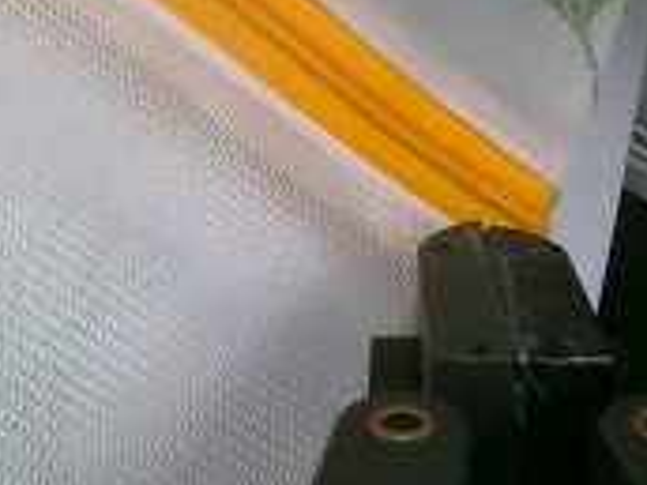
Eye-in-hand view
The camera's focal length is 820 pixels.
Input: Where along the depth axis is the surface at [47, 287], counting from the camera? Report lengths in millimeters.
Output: about 93 millimeters
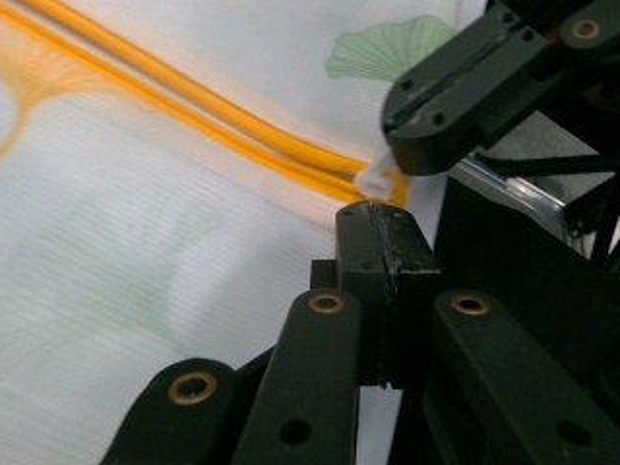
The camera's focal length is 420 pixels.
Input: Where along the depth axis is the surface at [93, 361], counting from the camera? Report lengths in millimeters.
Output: about 82 millimeters
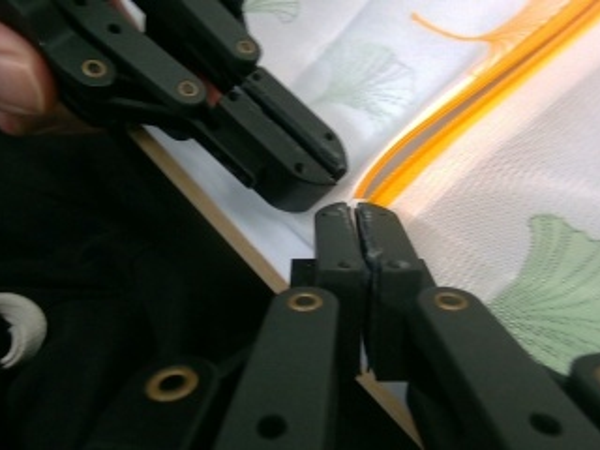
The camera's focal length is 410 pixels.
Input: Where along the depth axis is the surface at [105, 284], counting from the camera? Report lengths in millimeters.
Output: about 234 millimeters
